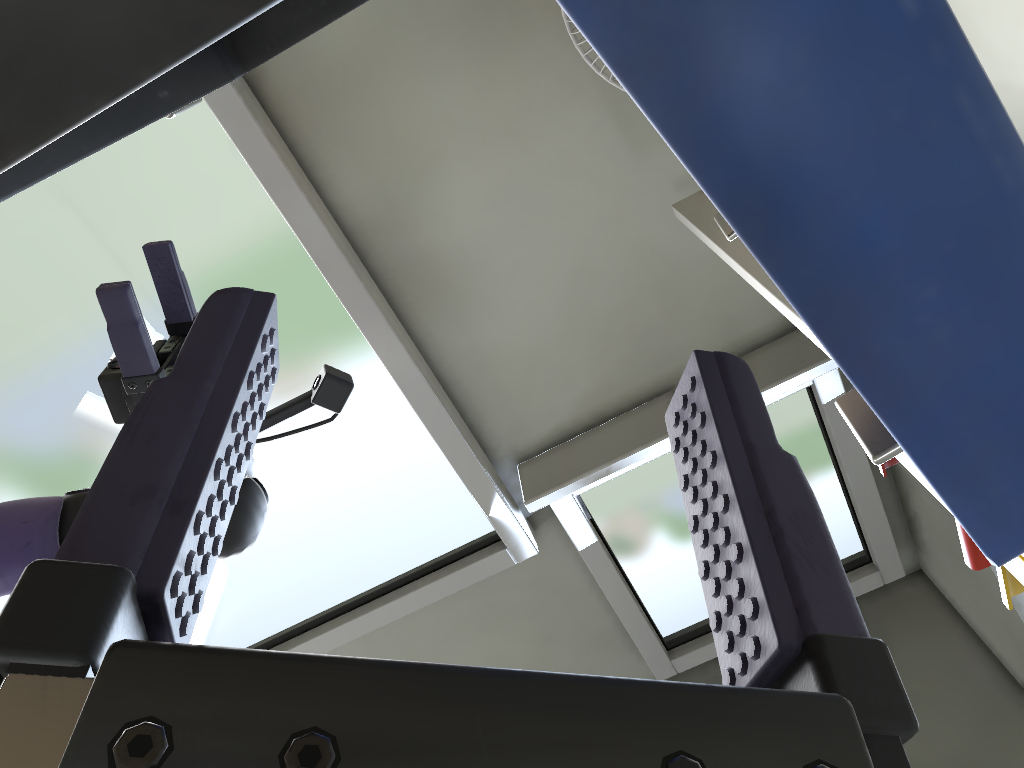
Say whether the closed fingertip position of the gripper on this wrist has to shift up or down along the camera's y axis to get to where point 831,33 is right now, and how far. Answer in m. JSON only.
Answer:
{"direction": "up", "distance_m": 0.058}

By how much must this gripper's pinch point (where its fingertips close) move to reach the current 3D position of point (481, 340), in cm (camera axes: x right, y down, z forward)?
(-5.1, -7.5, 125.3)

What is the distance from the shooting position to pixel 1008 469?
0.183 m

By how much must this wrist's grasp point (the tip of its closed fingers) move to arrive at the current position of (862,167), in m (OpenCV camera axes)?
(0.073, -0.038, 0.017)

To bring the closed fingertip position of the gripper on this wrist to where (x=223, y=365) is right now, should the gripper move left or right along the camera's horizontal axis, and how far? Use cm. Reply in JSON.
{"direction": "left", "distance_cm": 3.6}

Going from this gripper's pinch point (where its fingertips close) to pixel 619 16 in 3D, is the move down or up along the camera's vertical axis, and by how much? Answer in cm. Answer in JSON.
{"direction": "up", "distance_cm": 6.0}

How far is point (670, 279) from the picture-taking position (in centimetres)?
136.5

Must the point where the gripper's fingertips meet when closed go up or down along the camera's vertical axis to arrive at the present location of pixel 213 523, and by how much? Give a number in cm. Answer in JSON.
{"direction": "down", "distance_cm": 2.2}

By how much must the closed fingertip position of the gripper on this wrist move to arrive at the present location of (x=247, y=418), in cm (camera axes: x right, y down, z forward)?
(-3.3, 0.9, -2.3)

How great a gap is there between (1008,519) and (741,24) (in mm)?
141

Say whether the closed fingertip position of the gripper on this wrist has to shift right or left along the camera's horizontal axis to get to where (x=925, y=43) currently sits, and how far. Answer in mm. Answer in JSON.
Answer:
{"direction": "right", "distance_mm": 80}

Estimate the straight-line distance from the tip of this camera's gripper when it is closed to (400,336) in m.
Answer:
1.186

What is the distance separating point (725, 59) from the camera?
137mm

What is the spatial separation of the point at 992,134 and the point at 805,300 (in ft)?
0.149

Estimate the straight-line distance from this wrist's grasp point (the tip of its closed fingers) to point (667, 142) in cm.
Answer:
5.6

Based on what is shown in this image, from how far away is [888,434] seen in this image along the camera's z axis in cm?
26.8

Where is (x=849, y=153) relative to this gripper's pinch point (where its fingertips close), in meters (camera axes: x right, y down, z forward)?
(0.070, -0.040, 0.015)

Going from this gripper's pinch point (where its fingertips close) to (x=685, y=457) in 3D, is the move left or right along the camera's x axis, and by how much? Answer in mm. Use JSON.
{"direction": "right", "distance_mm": 33}

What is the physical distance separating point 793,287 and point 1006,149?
0.047 meters

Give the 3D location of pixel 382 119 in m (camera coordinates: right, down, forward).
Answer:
(-0.204, -0.416, 1.189)
